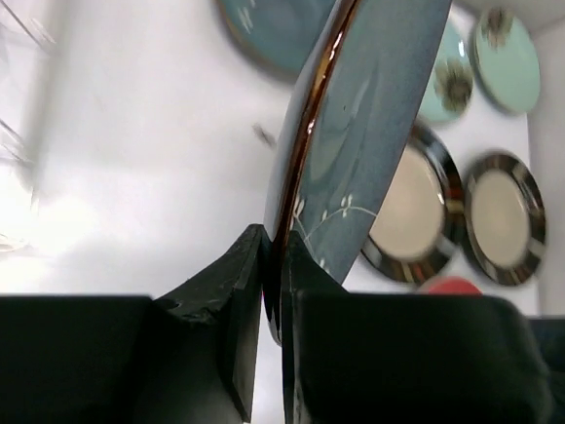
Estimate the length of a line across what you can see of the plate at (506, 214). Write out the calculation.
Real size ~ 21.7 cm
Opposite edges: (505, 152), (505, 285)
Size in pixels = 285 - 152 = 133 px
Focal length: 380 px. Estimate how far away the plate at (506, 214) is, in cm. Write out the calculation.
Depth = focal length * real size / size in pixels = 380 * 21.7 / 133 = 62.0 cm
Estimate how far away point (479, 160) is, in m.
0.60
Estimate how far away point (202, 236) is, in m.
0.39
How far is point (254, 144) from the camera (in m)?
0.44
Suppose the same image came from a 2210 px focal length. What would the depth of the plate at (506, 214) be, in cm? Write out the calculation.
Depth = focal length * real size / size in pixels = 2210 * 21.7 / 133 = 360.6 cm
